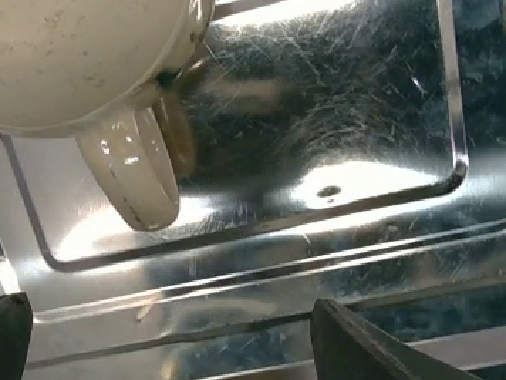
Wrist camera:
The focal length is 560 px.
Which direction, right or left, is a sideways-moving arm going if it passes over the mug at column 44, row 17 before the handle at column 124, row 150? right
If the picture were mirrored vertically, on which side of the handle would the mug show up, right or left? left
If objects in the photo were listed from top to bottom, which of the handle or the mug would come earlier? the mug
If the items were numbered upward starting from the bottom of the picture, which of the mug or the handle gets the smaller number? the handle
